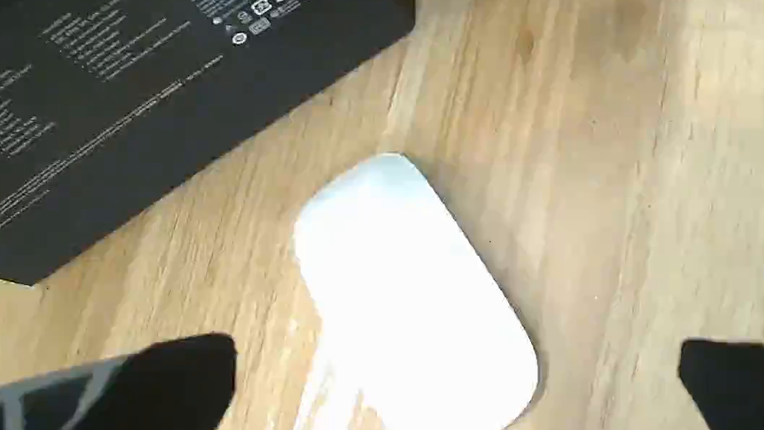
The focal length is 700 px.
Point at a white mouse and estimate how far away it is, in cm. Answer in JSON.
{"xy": [414, 311], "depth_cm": 24.7}
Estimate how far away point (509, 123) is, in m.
0.273
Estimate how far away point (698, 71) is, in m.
0.261
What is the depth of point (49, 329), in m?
0.294
